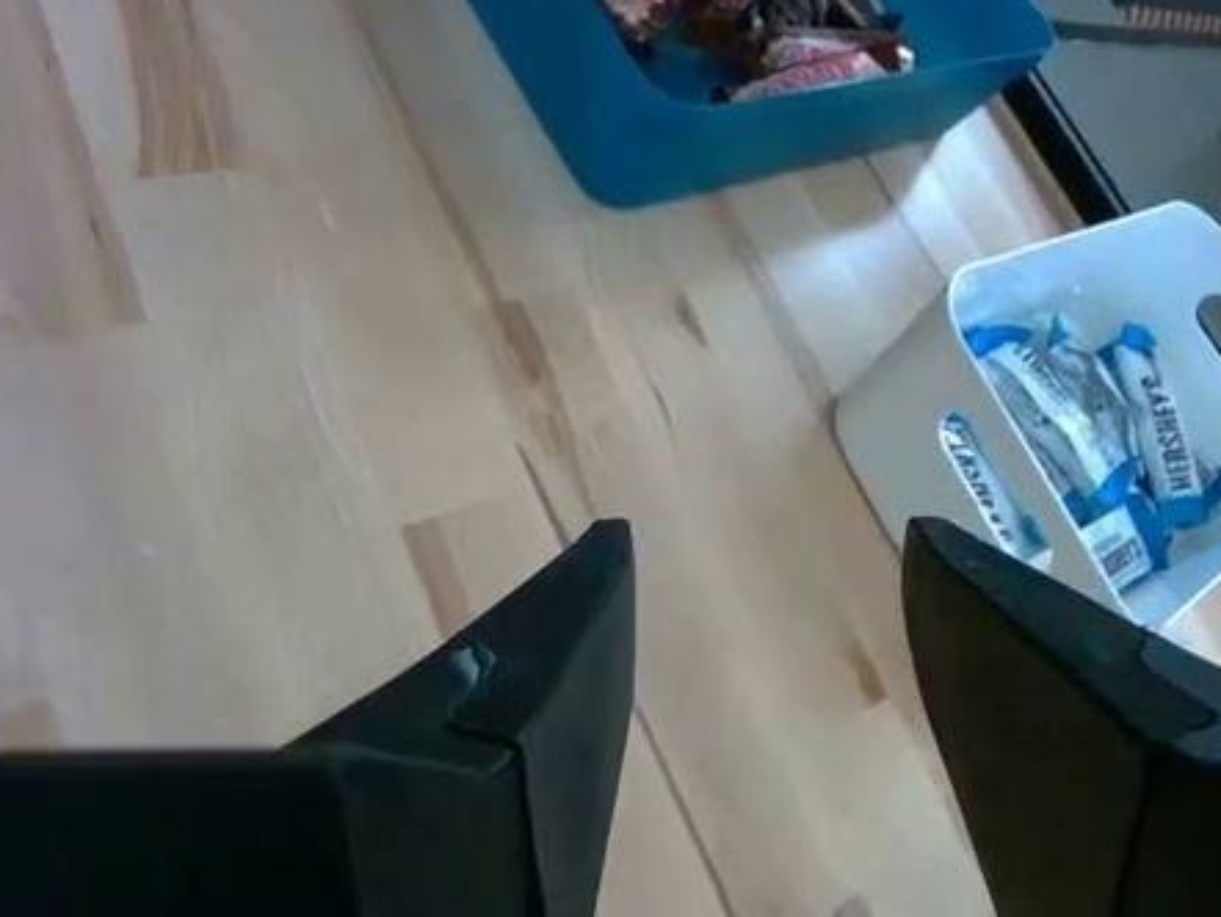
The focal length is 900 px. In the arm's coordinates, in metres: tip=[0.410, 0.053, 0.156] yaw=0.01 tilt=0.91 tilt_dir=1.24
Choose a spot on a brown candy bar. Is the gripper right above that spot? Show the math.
Brown candy bar: pixel (642, 1)
Where the gripper would land: (510, 748)
Error right in the image ≈ 0.021 m
Error up in the image ≈ 0.295 m
Image right, in the arm's axes = (cos(yaw), sin(yaw)) = (cos(0.01), sin(0.01)) = (1.000, 0.010)
Image up, in the arm's axes = (-sin(yaw), cos(yaw)) = (-0.010, 1.000)
Move = error right × image right + error up × image up = 0.021 × (1.000, 0.010) + 0.295 × (-0.010, 1.000) = (0.018, 0.295) m
New position = tip + move = (0.410, 0.053) + (0.018, 0.295) = (0.428, 0.348) m
Length of the move = √(0.018² + 0.295²) = 0.296 m
Lined up (within 0.02 m)? 0.296 ≥ 0.02, so no
